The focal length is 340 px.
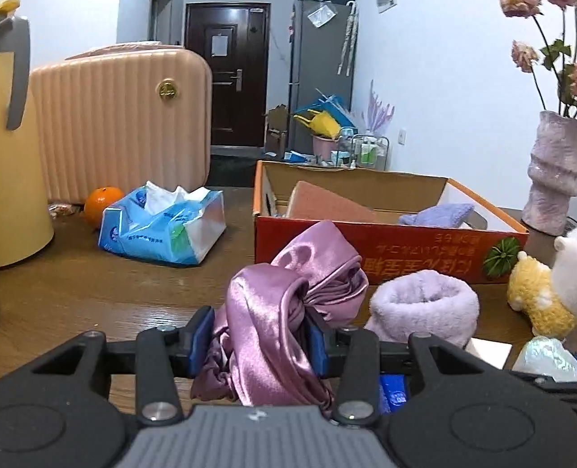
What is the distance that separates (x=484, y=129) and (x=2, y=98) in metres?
1.355

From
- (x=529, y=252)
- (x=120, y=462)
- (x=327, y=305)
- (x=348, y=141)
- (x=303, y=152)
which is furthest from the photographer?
(x=303, y=152)

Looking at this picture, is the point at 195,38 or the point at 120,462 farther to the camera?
the point at 195,38

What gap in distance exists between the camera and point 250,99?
4419mm

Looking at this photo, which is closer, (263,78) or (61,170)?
(61,170)

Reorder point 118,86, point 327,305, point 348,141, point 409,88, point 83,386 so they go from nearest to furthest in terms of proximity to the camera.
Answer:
point 83,386 < point 327,305 < point 118,86 < point 409,88 < point 348,141

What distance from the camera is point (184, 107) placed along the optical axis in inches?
16.20

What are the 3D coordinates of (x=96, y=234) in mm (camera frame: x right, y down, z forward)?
(-249, 1, 388)

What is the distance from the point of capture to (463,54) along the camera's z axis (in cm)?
113.0

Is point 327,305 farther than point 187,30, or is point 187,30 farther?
point 187,30

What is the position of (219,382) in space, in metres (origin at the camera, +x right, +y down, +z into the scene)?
(-0.025, 0.056, 0.116)

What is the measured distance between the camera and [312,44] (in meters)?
2.630

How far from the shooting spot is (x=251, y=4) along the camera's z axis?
3.795m

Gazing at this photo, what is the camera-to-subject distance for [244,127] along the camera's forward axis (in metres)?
4.583

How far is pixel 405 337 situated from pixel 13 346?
0.312 m

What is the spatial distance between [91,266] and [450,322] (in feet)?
1.152

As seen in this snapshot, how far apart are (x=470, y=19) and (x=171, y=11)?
11.871 ft

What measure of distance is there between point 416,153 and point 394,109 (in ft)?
1.446

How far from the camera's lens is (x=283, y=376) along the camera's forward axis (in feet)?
0.373

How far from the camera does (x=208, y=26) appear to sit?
3.894 m

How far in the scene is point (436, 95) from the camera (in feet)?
4.609

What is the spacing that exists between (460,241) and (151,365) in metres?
0.332

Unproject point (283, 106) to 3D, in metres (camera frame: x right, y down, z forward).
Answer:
(-0.044, -1.656, 4.134)
